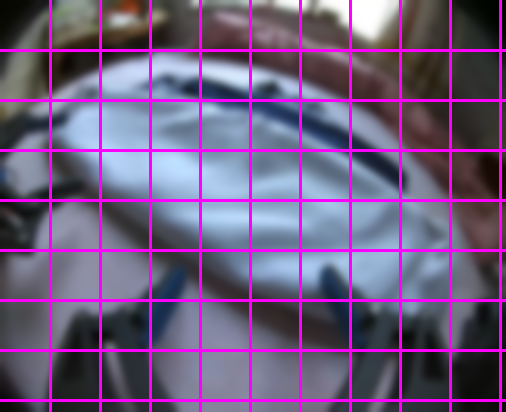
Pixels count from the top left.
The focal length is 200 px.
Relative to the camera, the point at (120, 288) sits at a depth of 104 millimeters.
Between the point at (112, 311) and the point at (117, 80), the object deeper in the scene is the point at (117, 80).
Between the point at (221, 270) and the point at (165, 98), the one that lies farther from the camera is the point at (165, 98).
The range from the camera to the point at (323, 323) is 125 millimeters.
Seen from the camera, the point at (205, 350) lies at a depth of 97 millimeters.
